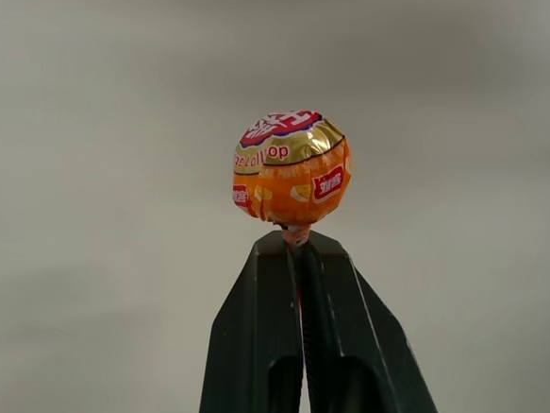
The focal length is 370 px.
Q1. Let me know the depth of the point at (300, 125).
A1. approx. 80mm

Q2. How far is the point at (251, 150) from me, looking through this camera?
A2. approx. 82mm

Q3. How far away does the point at (273, 216) sit from the point where this was shot?
A3. approx. 81mm

Q4. Need depth of the point at (321, 263) from the camera.
A4. approx. 78mm

Q5. What's the depth of the point at (301, 157) in this frame?
A5. approx. 77mm

